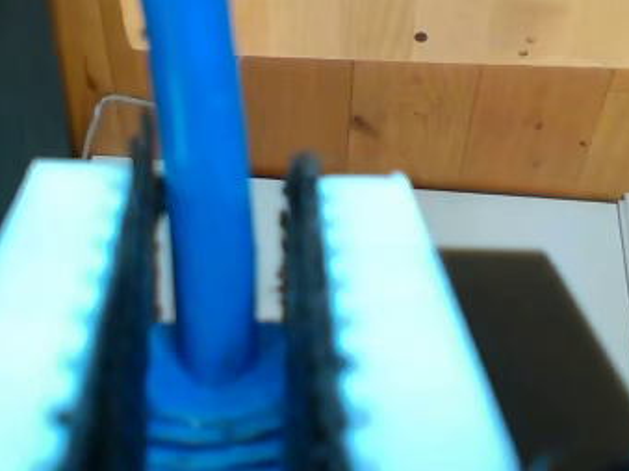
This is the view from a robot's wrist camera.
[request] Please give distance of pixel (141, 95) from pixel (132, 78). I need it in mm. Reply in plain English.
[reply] The actual distance between pixel (141, 95) and pixel (132, 78) is close to 41 millimetres.
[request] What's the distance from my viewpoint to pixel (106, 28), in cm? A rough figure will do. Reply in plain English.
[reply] The distance from the camera to pixel (106, 28) is 186 centimetres.
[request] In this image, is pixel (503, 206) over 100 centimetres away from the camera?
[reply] Yes.
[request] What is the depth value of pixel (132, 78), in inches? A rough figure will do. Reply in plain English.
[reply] Pixel (132, 78) sits 77 inches from the camera.
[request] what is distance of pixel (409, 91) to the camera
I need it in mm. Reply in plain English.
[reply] The distance from the camera to pixel (409, 91) is 1915 millimetres.
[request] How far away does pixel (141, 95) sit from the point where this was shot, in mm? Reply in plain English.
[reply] Measured from the camera, pixel (141, 95) is 1982 millimetres away.
